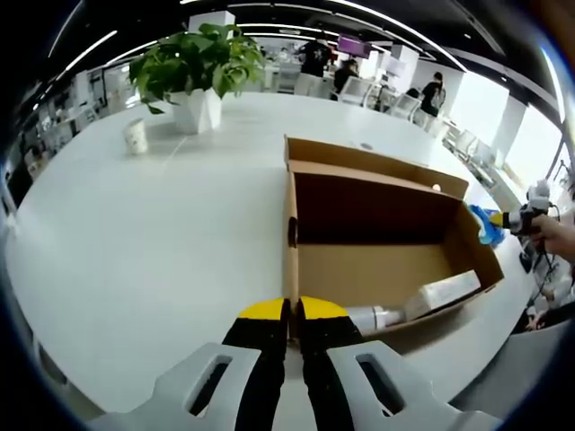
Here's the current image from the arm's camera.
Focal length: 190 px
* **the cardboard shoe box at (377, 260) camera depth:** 223 millimetres
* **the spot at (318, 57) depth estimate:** 1950 millimetres
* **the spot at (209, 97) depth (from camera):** 371 millimetres
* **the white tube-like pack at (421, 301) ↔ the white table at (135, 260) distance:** 342 millimetres
